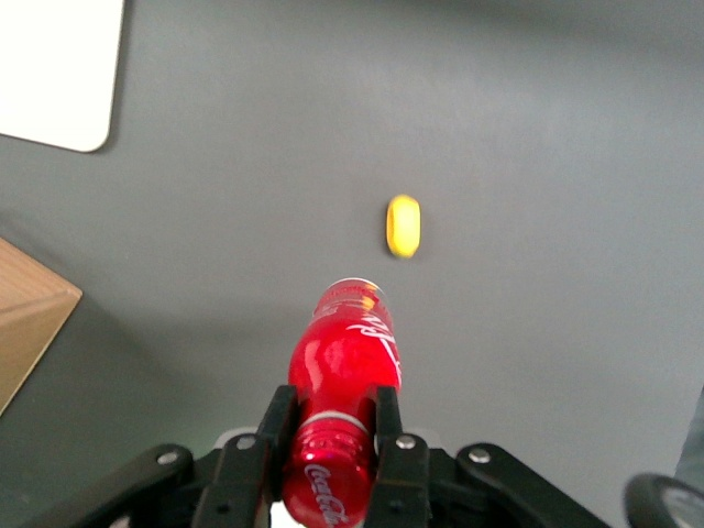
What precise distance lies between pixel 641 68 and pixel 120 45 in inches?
28.65

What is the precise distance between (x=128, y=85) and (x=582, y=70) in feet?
2.084

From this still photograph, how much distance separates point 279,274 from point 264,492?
1.749ft

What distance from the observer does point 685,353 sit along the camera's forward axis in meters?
0.677

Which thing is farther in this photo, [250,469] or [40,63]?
[40,63]

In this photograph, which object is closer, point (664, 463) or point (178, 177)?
point (178, 177)

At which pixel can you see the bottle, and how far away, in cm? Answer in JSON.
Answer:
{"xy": [343, 378], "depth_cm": 15.5}

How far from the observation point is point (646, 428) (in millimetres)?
696

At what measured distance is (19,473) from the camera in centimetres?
66.3

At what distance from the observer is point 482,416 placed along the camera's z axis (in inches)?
26.74

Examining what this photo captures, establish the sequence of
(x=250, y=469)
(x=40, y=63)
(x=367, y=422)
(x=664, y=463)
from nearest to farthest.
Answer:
(x=250, y=469)
(x=367, y=422)
(x=40, y=63)
(x=664, y=463)

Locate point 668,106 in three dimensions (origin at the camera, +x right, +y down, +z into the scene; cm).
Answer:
(45.2, -23.0, 61.0)

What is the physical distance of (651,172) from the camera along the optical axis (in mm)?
626

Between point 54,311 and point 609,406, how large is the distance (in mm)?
846

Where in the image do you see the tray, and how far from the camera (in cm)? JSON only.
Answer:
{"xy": [55, 72], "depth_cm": 56.7}

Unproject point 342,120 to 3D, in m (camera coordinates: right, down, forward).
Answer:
(-0.021, -0.202, 0.595)

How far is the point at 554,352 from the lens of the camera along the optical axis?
66.7 cm

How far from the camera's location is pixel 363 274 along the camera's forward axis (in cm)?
63.3

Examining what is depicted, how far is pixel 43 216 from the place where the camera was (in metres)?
0.600
